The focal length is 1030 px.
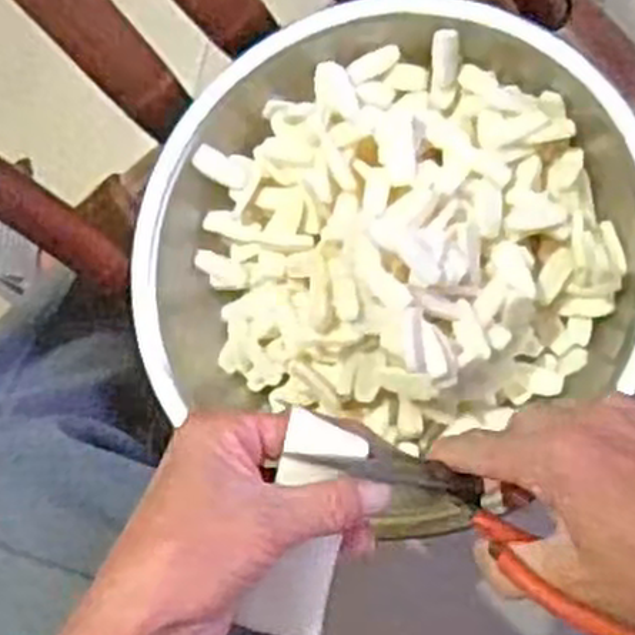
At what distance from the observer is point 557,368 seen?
0.660 m

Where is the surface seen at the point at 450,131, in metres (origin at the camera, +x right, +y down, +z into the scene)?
(0.089, -0.124, 0.672)

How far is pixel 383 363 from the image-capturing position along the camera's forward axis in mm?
640

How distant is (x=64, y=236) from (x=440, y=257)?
9.58 inches

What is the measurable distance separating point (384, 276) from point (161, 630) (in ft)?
0.839

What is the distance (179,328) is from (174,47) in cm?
18.7

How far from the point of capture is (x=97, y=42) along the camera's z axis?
67.1cm

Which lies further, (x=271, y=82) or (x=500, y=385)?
(x=271, y=82)

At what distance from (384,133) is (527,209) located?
10.3 centimetres

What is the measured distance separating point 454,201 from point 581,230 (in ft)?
0.273

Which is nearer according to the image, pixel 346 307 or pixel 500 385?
pixel 346 307

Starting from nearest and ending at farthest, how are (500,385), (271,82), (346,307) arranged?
(346,307)
(500,385)
(271,82)

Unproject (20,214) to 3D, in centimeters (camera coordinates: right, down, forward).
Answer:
(-18.1, -6.4, 64.9)

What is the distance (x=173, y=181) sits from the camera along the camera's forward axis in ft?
2.269

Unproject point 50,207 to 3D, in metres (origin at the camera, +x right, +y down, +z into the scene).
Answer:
(-0.165, -0.069, 0.655)

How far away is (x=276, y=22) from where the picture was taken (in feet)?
2.314

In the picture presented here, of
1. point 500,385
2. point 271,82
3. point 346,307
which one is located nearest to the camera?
point 346,307

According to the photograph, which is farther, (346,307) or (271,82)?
(271,82)

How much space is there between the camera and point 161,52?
68.8cm

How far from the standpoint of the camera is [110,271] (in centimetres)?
69.0

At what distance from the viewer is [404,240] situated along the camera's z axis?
585mm

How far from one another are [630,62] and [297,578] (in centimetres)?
42.3

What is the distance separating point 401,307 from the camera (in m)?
0.589
